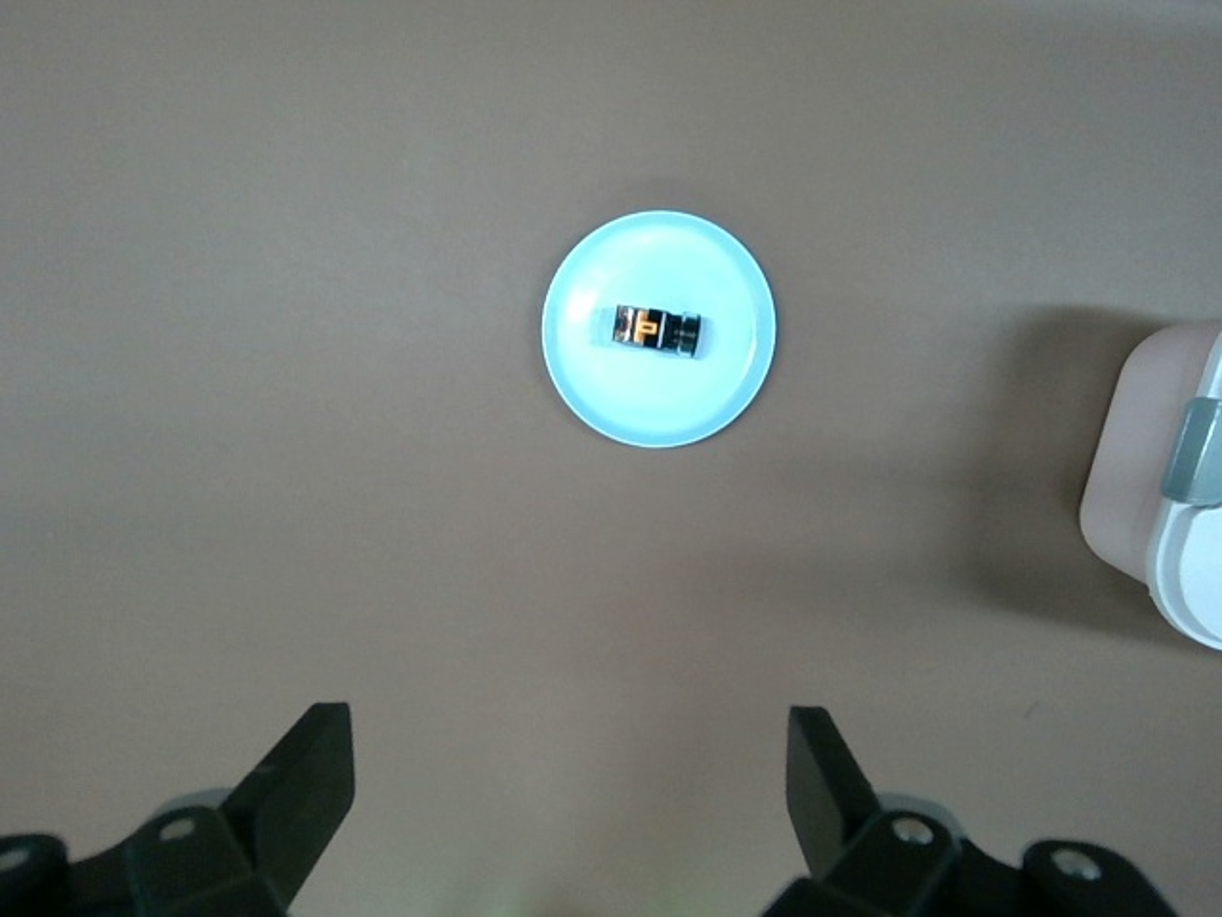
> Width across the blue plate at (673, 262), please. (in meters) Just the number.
0.185
